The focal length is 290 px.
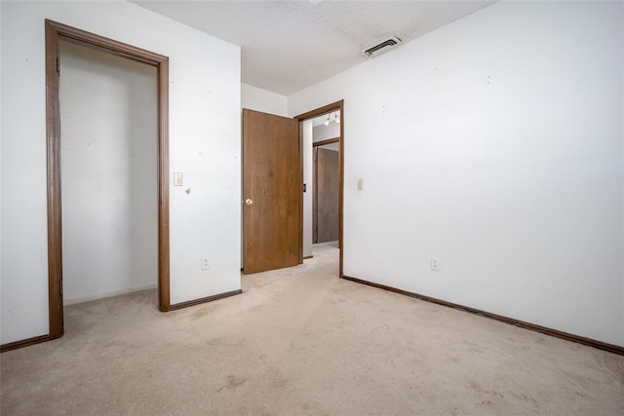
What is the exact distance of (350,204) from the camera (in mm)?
3303

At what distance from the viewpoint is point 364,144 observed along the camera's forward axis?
315cm

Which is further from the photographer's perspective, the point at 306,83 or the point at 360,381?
the point at 306,83

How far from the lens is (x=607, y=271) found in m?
1.80

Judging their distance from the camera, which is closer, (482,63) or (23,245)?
(23,245)

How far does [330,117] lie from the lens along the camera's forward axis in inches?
205

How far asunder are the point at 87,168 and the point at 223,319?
1.92 m

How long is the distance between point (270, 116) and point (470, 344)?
3.17 m

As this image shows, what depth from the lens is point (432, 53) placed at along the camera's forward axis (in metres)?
2.57

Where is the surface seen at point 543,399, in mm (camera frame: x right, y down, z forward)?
(1086, 901, 1339)

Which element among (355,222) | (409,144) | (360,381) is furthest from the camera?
(355,222)

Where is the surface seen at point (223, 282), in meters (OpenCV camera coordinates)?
(-0.85, 0.71, 2.74)

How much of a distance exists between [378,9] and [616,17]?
1.48m

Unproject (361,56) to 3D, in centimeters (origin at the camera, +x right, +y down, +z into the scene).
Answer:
(52, -159, 299)

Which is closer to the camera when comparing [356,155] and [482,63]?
[482,63]

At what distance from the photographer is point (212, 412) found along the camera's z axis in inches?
49.3

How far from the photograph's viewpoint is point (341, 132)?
337 centimetres

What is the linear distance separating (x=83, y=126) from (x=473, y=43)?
3.49 m

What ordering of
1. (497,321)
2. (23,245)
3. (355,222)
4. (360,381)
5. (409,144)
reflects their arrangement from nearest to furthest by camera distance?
(360,381) < (23,245) < (497,321) < (409,144) < (355,222)

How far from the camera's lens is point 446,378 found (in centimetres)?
149

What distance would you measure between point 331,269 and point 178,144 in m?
2.37

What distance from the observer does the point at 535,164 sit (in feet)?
6.69

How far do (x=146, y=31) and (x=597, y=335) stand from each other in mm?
3859
